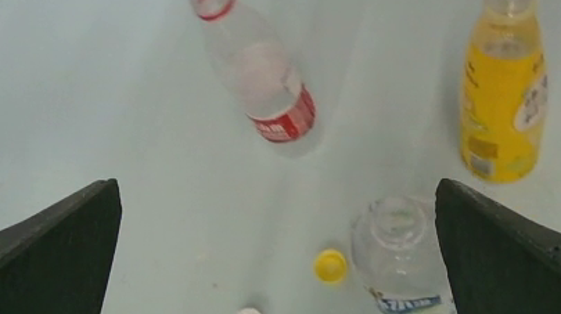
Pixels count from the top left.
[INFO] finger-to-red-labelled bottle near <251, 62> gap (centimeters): 30.4
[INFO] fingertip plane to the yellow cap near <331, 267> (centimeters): 13.2
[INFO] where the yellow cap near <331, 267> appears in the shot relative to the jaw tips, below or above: below
